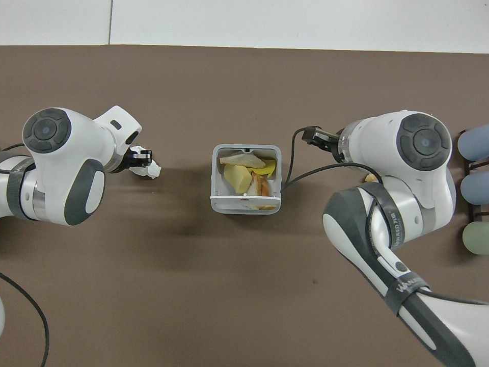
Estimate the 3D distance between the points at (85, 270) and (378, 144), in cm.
73.6
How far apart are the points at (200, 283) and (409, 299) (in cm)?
55.9
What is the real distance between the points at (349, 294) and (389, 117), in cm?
53.2
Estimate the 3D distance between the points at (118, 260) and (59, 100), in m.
0.440
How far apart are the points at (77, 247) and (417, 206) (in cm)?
76.3
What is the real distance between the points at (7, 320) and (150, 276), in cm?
34.2
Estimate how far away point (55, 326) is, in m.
0.817
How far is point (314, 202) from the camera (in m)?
0.879
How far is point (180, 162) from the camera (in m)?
0.888
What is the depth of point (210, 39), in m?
0.935
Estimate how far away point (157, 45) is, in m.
0.929
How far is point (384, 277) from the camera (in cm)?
41.8
